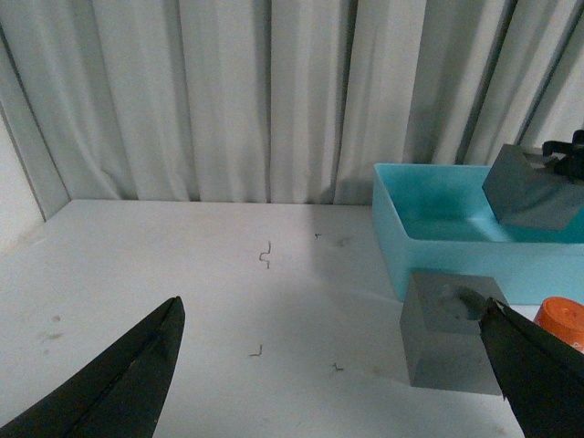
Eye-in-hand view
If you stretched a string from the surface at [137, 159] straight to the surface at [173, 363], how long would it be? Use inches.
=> roughly 23.9 inches
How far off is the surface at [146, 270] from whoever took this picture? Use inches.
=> roughly 20.7 inches
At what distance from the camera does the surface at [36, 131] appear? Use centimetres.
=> roughly 60.1 centimetres
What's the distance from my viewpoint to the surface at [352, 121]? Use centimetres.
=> roughly 59.2 centimetres
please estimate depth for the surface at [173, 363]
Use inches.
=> roughly 3.7 inches
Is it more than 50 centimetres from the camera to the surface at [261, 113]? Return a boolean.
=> true
